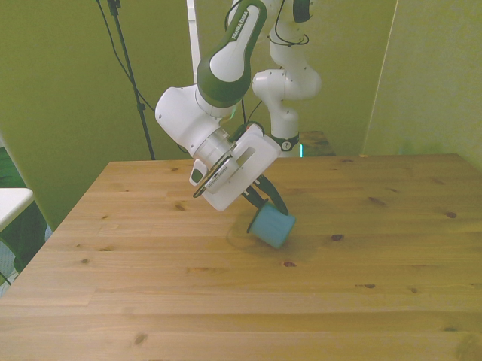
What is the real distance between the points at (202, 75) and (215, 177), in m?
0.21
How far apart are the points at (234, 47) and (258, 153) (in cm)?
19.9
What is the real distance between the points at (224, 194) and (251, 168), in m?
0.09
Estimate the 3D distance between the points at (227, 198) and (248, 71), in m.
0.26
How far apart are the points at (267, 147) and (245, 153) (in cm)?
4.9
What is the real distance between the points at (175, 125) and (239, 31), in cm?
21.6
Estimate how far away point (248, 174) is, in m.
0.59
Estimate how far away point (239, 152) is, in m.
0.58
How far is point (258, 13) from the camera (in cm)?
59.0
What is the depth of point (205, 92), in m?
0.53
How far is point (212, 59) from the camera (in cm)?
52.0
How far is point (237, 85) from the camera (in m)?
0.52
